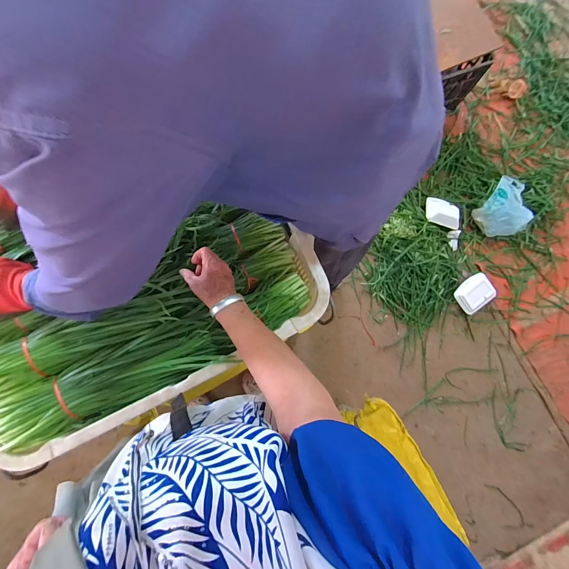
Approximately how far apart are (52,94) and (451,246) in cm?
144.6

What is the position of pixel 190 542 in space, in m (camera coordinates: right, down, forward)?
(-0.070, 0.190, 0.217)

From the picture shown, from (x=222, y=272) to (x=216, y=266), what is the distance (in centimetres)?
1.5

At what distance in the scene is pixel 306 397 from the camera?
1.194 feet

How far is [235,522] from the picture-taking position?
0.745ft

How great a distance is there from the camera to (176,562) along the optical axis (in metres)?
0.205

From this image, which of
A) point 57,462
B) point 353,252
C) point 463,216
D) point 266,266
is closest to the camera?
point 266,266

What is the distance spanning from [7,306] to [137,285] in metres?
0.349

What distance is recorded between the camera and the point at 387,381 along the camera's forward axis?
123.1cm

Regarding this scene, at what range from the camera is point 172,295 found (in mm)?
549

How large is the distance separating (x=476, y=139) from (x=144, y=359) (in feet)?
5.376

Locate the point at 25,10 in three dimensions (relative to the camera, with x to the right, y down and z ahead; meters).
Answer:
(-0.100, -0.106, 0.117)

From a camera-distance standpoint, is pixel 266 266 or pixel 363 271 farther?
pixel 363 271

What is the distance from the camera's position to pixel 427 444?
1193mm

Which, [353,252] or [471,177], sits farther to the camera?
[471,177]

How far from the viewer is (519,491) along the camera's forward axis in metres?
1.156

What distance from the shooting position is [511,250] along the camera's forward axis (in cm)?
131.5

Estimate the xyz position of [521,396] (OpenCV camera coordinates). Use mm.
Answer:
(962, 456, 1223)

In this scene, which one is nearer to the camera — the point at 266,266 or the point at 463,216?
the point at 266,266

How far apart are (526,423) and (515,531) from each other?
0.406m

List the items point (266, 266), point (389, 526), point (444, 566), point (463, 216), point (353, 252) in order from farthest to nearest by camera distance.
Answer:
1. point (463, 216)
2. point (353, 252)
3. point (266, 266)
4. point (389, 526)
5. point (444, 566)

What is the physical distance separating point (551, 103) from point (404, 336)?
131.9 cm

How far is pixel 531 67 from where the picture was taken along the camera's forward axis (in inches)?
57.81
